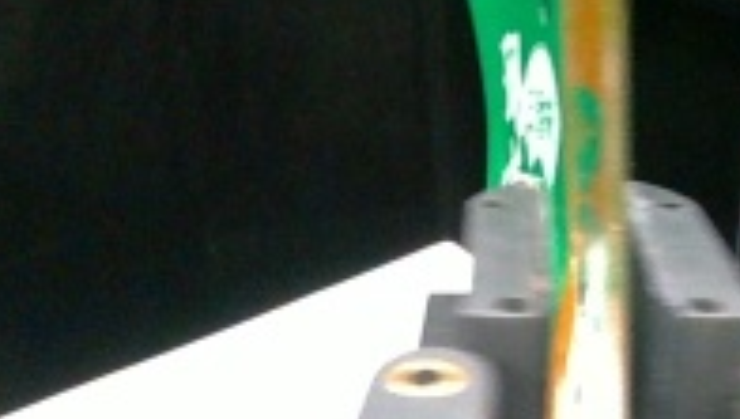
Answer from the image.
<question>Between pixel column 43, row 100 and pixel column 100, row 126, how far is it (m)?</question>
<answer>Roughly 0.073 m.</answer>
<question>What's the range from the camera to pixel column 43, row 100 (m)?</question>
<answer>Its depth is about 1.103 m.</answer>
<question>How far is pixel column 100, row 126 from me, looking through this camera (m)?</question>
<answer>Around 1.142 m.</answer>
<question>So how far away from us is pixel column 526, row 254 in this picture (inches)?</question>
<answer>3.6 in.</answer>
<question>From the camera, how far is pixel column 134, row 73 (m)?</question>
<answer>Roughly 1.143 m from the viewpoint.</answer>
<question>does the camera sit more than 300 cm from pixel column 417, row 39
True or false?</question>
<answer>False</answer>
